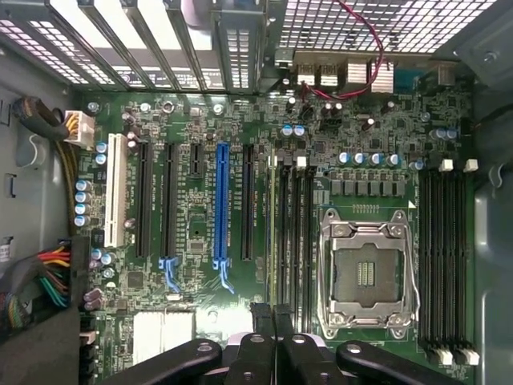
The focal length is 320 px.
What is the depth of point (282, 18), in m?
0.19
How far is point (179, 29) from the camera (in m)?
0.17
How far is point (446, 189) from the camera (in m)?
0.26
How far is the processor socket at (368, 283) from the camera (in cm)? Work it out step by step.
Physical size ≈ 8.4 cm
Endpoints: (368, 221), (368, 327)
Size in pixels = 327 − 221 = 106 px
Depth = focal length × physical size ÷ size in pixels = 320 × 8.4 ÷ 106 = 25.4 cm
